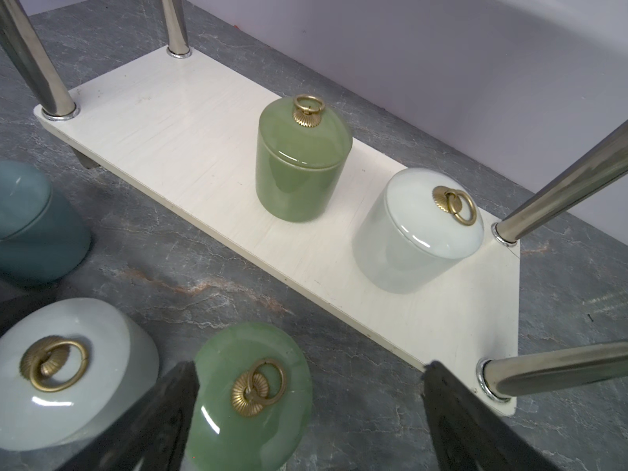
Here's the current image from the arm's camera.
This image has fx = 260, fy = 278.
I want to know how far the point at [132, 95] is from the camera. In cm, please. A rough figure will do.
28 cm
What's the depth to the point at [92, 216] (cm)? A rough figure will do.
28 cm
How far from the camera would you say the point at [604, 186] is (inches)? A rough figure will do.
9 in
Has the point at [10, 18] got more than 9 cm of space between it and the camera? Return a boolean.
True
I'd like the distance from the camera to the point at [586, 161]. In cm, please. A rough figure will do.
23 cm
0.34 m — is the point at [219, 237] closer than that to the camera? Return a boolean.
True
